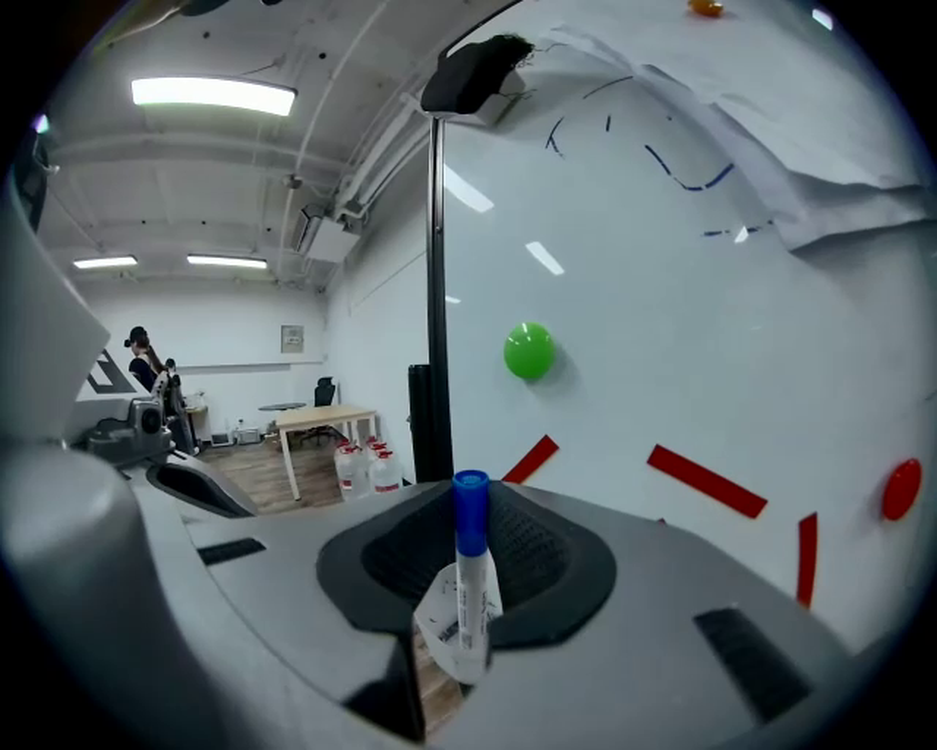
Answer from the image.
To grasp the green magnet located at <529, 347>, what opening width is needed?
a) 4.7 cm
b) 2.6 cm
b
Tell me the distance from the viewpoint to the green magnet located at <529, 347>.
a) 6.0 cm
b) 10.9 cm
b
